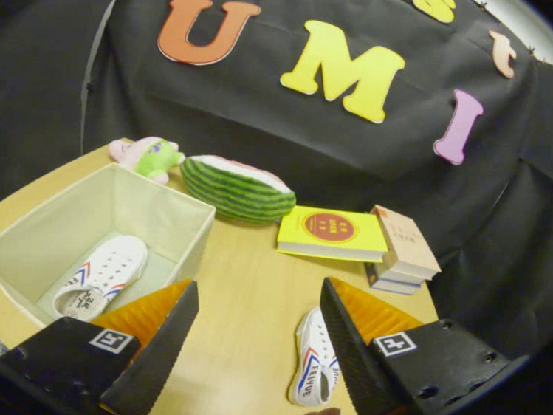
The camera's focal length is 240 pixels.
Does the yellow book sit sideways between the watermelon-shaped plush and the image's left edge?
no
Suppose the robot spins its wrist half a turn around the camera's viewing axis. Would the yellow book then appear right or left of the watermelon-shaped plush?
left
